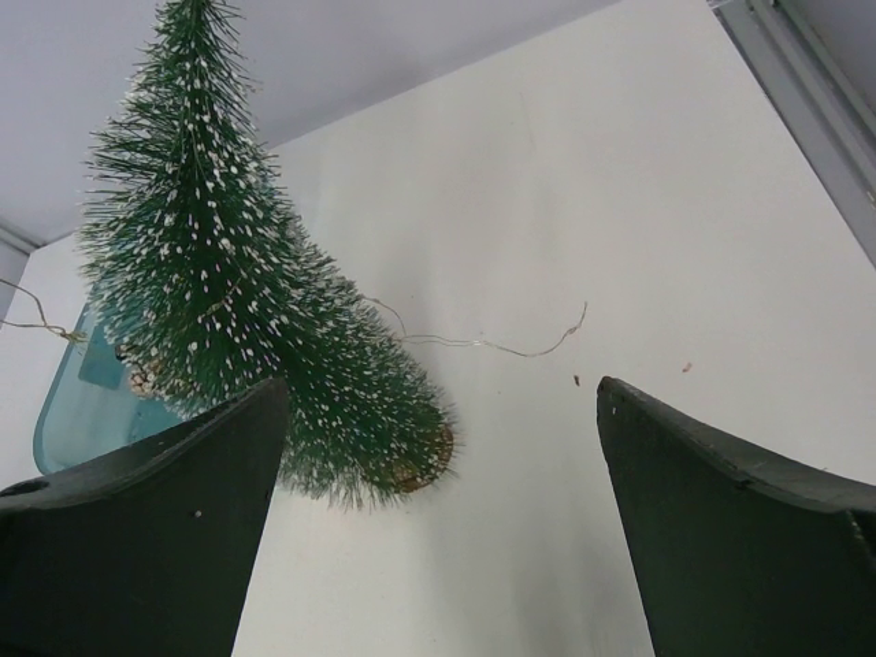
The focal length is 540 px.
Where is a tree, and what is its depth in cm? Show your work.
Position in the image: (216, 294)
Edge pixels: (113, 342), (308, 237)
Span in the image = sqrt((308 - 113)^2 + (342 - 237)^2) = 221 px
Real span: about 7.8 cm
Distance from the camera = focal length * real span / span in the image = 540 * 7.8 / 221 = 19.1 cm
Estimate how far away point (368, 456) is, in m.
0.306
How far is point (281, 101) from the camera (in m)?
0.747
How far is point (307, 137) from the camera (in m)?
0.764
